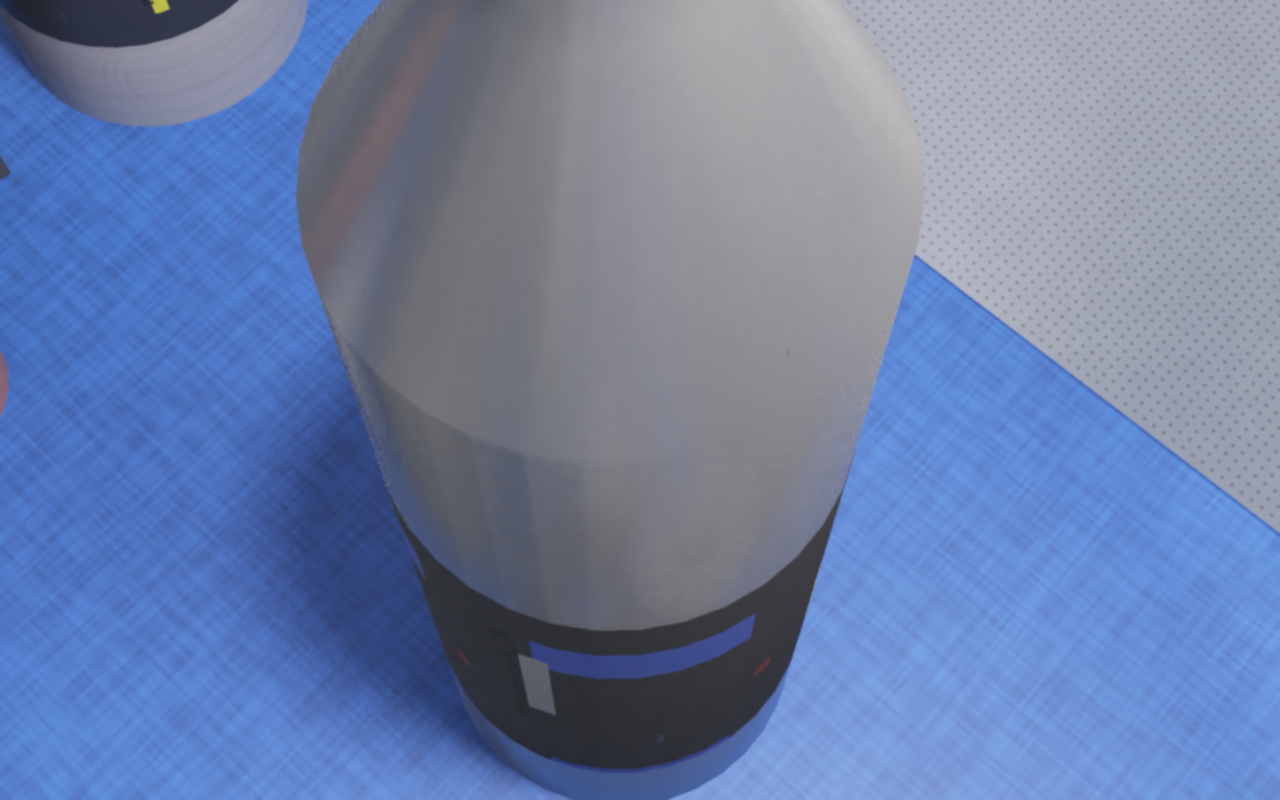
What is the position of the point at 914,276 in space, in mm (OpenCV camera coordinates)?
(78, -35, 506)

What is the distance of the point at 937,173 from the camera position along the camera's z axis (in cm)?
145.2

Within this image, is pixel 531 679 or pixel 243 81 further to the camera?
pixel 243 81

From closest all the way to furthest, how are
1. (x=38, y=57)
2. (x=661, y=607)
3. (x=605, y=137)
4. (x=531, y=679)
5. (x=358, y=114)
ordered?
(x=605, y=137) < (x=358, y=114) < (x=661, y=607) < (x=531, y=679) < (x=38, y=57)

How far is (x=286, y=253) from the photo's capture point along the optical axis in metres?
0.51

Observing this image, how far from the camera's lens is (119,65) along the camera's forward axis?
0.50 m

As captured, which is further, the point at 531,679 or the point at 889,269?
the point at 531,679

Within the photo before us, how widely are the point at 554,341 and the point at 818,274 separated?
35 mm

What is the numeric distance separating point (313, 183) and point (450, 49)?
1.74 inches

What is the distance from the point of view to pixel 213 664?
1.512 ft

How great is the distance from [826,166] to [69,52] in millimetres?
333

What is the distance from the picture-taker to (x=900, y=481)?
48.2 cm

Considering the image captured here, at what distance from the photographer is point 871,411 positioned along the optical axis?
49.0 centimetres

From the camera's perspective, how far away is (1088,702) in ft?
1.50

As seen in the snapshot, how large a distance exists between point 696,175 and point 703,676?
158 mm

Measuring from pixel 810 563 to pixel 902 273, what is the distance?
99mm

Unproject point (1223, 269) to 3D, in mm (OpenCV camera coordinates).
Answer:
(462, -103, 1417)

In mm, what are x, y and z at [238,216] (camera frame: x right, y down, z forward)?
(-115, -53, 514)

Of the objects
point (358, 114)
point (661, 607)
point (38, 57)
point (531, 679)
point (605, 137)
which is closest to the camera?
point (605, 137)

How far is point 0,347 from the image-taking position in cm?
49.7

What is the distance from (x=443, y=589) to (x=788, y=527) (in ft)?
0.24

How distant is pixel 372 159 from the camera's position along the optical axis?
226 millimetres

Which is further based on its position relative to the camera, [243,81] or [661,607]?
[243,81]
